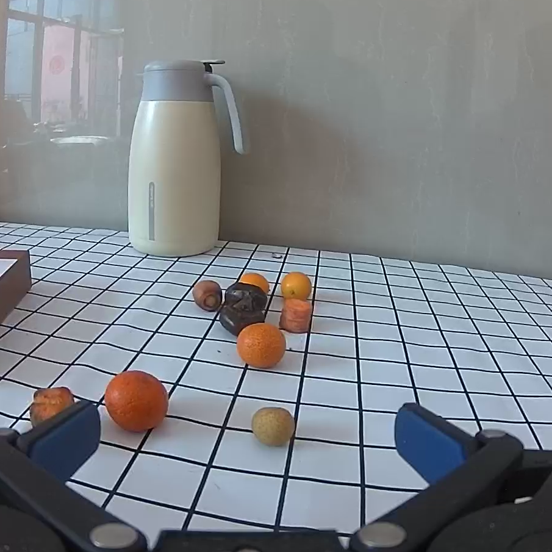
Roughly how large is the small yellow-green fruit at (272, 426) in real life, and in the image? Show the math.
True size ≈ 2.8 cm
Endpoints: (251, 426), (294, 426)
Size in the image = 294 - 251 = 43 px
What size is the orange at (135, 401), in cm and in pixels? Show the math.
True size ≈ 4.2 cm
Endpoints: (104, 401), (168, 401)
Size in the image = 168 - 104 = 64 px
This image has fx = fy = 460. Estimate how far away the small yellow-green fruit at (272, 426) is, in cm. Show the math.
Depth = focal length * true size / size in the image = 460 * 2.8 / 43 = 30.0 cm
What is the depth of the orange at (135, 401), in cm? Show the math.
Depth = focal length * true size / size in the image = 460 * 4.2 / 64 = 30.2 cm
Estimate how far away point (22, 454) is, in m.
0.076
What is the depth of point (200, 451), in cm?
28.0
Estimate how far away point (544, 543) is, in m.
0.048
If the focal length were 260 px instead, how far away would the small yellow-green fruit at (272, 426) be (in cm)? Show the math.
Depth = focal length * true size / size in the image = 260 * 2.8 / 43 = 16.9 cm
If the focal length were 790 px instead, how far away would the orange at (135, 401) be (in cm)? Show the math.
Depth = focal length * true size / size in the image = 790 * 4.2 / 64 = 51.8 cm
